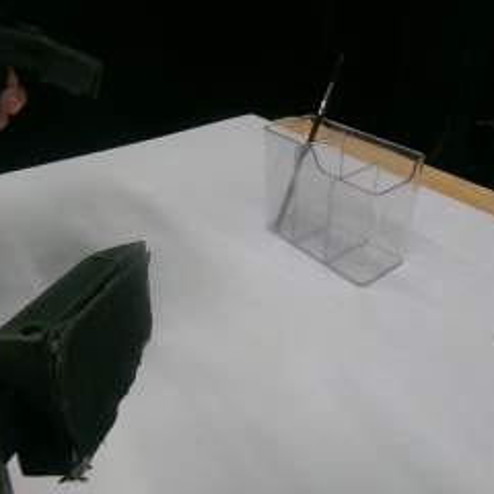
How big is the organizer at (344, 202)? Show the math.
Actual size ~ 13.8 cm
Edge pixels: (266, 156), (409, 229)
Apparent size = sqrt((409 - 266)**2 + (229 - 156)**2) = 161 px
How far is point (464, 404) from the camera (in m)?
0.276
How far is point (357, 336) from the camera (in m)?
0.323
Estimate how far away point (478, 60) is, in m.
1.370
